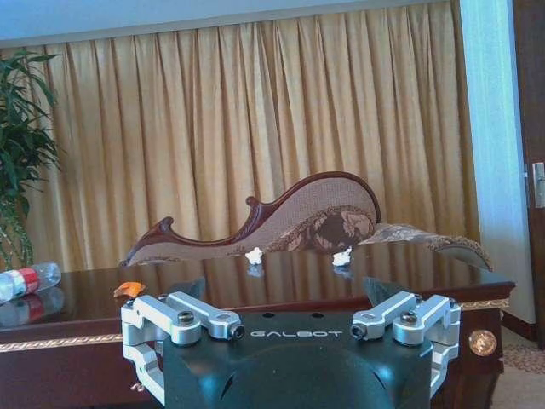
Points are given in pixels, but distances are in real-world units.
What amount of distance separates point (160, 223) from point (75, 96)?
1.421 metres

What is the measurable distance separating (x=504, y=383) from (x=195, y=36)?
9.801 feet

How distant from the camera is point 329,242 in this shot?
185.4cm

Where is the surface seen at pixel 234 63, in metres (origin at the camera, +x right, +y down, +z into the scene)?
(-0.275, -1.153, 2.669)

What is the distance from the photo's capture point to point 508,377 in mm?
1588

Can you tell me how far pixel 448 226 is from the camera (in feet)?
8.935

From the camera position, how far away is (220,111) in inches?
105.71

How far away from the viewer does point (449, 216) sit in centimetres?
272.2

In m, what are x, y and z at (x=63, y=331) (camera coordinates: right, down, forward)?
(-0.346, 0.209, 0.556)

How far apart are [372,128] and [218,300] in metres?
2.421

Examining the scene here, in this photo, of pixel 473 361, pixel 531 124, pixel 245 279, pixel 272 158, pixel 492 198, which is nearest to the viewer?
pixel 473 361

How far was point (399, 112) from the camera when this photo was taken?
106.35 inches

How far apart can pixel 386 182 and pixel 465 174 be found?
64.9 cm

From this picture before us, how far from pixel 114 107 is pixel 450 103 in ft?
8.937

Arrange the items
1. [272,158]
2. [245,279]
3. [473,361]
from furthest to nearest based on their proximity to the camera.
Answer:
1. [272,158]
2. [245,279]
3. [473,361]

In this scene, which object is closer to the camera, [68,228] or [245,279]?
[245,279]

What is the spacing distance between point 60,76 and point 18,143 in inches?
37.50

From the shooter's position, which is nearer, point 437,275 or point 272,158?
point 437,275

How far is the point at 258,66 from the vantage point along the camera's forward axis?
2.647 m

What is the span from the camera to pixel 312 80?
269.6 centimetres

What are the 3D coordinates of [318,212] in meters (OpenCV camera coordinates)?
(0.284, 0.033, 1.929)

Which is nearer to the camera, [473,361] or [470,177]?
[473,361]

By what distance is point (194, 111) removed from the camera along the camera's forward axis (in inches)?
105.79
